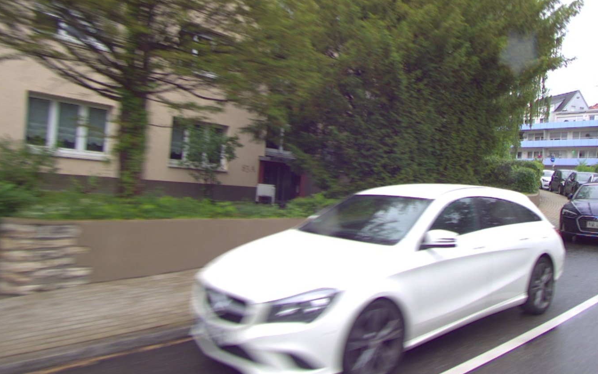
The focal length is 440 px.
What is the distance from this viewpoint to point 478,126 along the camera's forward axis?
1042 cm

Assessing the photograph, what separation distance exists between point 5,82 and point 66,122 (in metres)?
1.52

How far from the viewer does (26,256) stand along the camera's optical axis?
16.6ft

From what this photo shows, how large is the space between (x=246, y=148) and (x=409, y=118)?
7310 mm

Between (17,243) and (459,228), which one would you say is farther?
(17,243)

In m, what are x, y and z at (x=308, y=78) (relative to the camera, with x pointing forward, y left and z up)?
(6.93, -0.17, 1.64)

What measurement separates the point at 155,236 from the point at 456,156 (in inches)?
286

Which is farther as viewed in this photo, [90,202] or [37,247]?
[90,202]

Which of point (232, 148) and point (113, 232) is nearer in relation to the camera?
point (113, 232)

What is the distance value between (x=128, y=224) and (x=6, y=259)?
125cm

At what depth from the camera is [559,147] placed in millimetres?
65683

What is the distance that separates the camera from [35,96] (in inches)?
441

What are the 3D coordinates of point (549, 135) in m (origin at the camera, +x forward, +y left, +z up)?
(66.61, -39.68, 7.77)

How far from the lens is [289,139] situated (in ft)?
34.1

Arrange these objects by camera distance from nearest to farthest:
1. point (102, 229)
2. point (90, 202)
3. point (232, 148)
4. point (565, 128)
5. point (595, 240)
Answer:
point (102, 229)
point (90, 202)
point (595, 240)
point (232, 148)
point (565, 128)

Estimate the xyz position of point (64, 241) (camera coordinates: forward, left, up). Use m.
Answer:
(5.28, 2.65, -0.59)

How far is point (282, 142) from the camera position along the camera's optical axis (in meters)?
11.8

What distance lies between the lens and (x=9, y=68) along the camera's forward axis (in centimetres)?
1060

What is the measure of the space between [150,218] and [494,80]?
7904mm

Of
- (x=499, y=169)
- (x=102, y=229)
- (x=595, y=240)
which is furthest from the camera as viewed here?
(x=499, y=169)

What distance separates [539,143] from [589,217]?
6558 centimetres

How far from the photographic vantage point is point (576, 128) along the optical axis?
63806mm

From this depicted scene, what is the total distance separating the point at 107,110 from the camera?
40.0 feet
